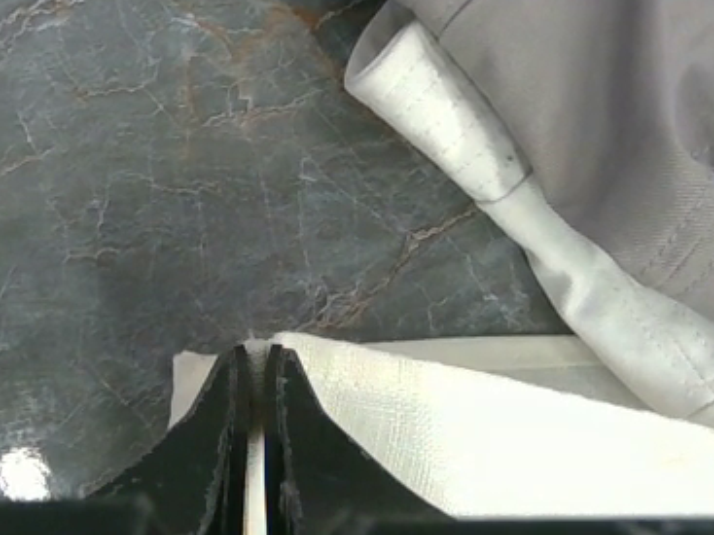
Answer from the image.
**Does point x=475, y=41 or point x=312, y=485 sit farther from the camera?
(A) point x=475, y=41
(B) point x=312, y=485**
A

**How far would I have to move to get from point x=534, y=222 to point x=261, y=382 in a straight line?
(A) 10.2 cm
(B) 29.0 cm
(C) 20.5 cm
(D) 14.5 cm**
A

**Seen from the camera, which is farther off, point x=238, y=434 or point x=310, y=341?
(A) point x=238, y=434
(B) point x=310, y=341**
B

**Give the depth of point x=28, y=255 relative to the camera.
(A) 9.7 cm
(B) 18.1 cm
(C) 5.2 cm**
B

**Give me the range from the camera to point x=534, y=222.
(A) 13.0 cm
(B) 19.9 cm**
B

**Looking at this photo, what's the depth of point x=261, y=382?
(A) 18.6 cm
(B) 7.8 cm
(C) 12.1 cm
(D) 28.8 cm**
C

